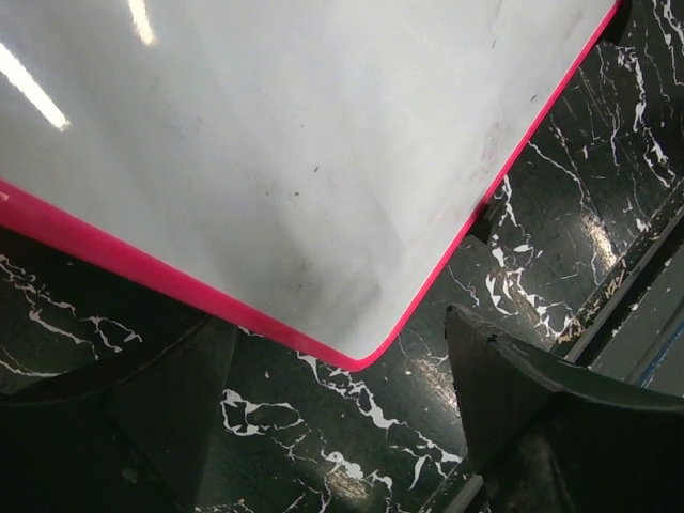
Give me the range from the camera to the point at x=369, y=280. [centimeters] 17.0 cm
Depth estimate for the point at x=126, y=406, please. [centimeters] 7.6 cm
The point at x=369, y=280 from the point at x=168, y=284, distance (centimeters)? 8.9 cm
